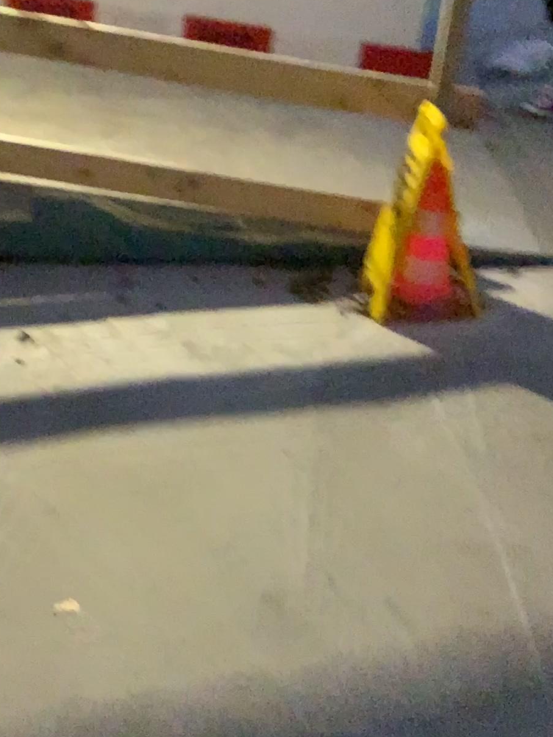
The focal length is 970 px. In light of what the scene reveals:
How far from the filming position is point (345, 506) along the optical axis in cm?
224

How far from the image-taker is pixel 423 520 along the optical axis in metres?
2.20

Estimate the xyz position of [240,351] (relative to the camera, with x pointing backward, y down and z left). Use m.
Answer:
(-2.91, -0.05, 0.11)

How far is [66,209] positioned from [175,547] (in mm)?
1731

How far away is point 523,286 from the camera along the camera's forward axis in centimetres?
330

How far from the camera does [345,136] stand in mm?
4227

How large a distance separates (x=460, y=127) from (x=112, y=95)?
5.09ft

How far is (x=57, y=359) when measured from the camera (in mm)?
2832

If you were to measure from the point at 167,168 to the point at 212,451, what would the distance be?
51.3 inches

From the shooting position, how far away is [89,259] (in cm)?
346

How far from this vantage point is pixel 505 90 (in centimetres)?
468

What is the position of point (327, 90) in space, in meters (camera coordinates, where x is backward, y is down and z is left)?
(-3.24, -0.92, -0.17)

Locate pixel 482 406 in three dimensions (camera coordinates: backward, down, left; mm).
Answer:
(-2630, 102, -555)

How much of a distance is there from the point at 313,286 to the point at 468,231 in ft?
2.32

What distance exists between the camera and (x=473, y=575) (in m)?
2.04

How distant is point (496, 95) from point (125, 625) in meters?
3.57

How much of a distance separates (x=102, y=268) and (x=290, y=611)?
181 centimetres

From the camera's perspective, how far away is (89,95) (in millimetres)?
4256
